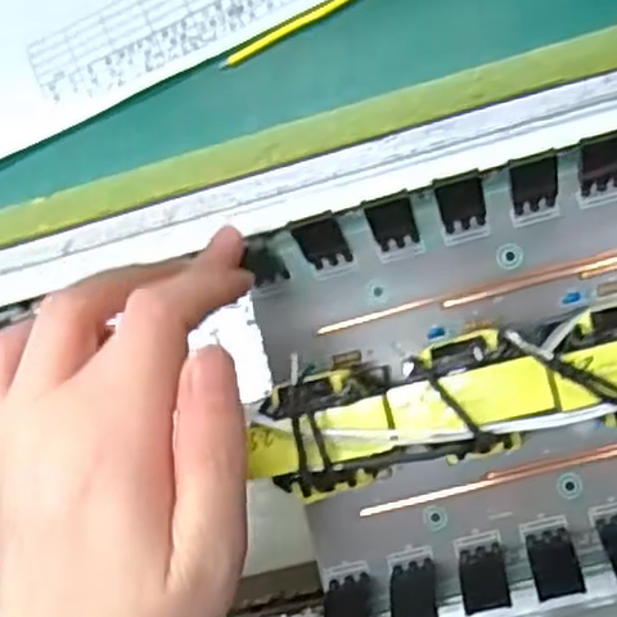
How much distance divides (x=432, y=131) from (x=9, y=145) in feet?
0.481

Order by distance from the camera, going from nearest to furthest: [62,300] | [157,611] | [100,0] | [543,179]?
[157,611] → [62,300] → [543,179] → [100,0]

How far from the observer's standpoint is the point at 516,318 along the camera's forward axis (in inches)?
11.33

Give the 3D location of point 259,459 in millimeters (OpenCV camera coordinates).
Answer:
(-14, 44, 252)

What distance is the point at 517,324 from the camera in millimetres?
287

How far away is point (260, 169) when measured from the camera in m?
0.286

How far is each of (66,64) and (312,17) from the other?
87 mm

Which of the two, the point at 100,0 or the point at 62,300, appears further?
the point at 100,0

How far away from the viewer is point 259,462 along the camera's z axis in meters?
0.252

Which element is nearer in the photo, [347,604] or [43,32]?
[347,604]

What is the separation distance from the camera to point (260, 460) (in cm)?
25.2

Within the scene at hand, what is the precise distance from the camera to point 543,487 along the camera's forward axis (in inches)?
11.22

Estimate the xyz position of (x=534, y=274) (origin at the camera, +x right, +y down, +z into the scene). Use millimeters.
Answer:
(77, -11, 287)

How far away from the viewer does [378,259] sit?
296 millimetres

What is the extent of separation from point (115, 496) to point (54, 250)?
0.126m

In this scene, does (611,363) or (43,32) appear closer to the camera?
(611,363)

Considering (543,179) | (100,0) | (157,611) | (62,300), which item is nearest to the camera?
(157,611)

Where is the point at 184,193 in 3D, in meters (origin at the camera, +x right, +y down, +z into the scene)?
(-0.041, -0.038, 0.292)

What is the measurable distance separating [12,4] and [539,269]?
205mm

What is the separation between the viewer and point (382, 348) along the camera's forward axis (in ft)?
0.966

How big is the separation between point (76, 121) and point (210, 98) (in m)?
0.047

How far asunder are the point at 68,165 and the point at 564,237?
0.559 feet

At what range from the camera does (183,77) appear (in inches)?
11.78
